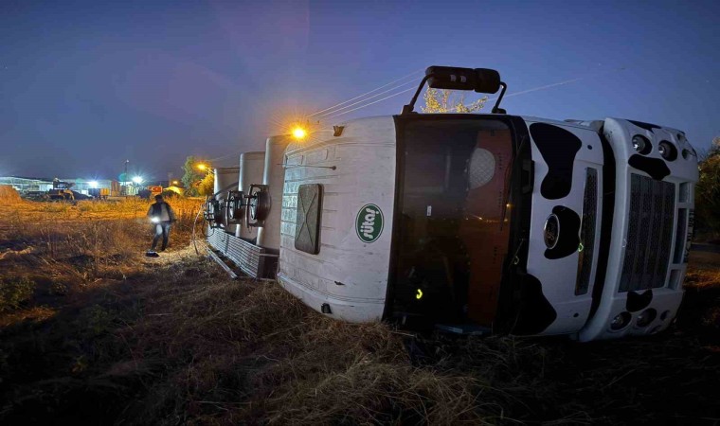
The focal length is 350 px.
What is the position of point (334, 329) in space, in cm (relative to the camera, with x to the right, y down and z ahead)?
(-23, 107, 317)

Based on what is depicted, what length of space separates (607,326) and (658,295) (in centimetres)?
60

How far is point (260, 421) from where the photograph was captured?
2.02 meters

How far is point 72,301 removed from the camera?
4793 millimetres

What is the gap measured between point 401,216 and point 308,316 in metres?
1.60

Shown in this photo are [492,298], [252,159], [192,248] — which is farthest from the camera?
[192,248]

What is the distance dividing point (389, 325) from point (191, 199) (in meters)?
21.1

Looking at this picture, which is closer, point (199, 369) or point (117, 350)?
point (199, 369)

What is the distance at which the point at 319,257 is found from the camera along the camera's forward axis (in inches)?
125

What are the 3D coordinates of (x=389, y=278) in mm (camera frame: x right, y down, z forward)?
(244, 537, 2838)

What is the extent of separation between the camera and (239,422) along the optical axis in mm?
2059

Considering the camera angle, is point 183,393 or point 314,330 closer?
point 183,393

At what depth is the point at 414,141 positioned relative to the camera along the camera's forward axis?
3.13m

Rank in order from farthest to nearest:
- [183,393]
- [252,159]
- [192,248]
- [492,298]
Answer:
[192,248] > [252,159] > [492,298] > [183,393]

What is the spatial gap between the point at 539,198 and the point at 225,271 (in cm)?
558

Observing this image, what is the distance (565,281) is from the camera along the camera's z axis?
281 cm

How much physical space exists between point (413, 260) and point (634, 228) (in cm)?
189

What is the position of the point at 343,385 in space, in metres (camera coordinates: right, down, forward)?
(-0.10, 1.08, 2.18)

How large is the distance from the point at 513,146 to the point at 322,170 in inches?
65.7

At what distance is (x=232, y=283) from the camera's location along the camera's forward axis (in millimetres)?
5176

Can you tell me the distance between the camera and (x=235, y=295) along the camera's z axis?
4742 millimetres

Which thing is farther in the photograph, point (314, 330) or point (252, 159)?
point (252, 159)

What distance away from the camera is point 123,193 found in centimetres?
5778
